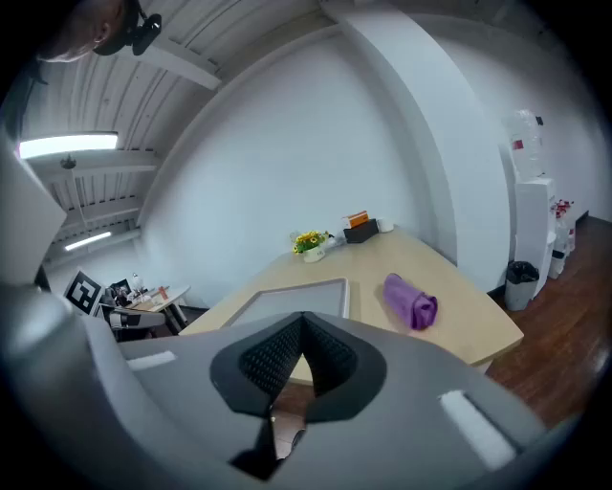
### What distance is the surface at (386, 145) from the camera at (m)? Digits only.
0.867

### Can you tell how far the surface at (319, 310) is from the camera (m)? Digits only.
0.366

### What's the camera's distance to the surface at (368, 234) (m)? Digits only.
0.922

